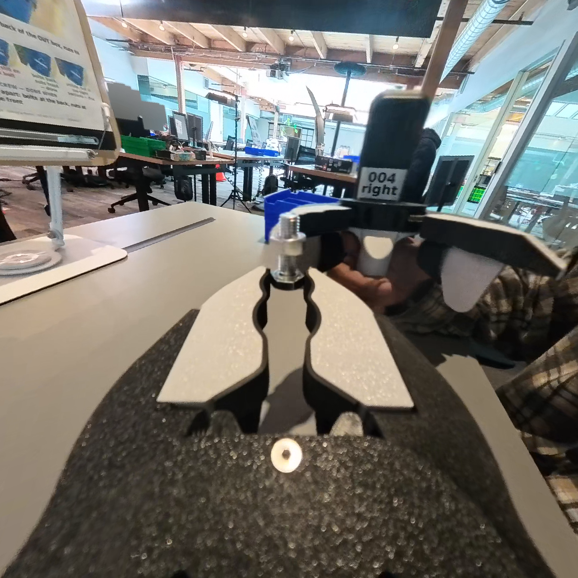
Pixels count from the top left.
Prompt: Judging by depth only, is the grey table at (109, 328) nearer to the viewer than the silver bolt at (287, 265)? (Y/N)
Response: N

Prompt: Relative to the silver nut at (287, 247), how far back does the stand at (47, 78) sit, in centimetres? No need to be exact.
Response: approximately 19 cm

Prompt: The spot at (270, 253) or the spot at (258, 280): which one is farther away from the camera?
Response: the spot at (270, 253)

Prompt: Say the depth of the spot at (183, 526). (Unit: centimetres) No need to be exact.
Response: approximately 4 cm

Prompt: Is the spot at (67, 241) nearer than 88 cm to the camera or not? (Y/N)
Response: Y

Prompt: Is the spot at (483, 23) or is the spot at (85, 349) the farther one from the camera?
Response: the spot at (483, 23)

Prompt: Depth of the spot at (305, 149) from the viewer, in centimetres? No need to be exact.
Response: approximately 393 cm

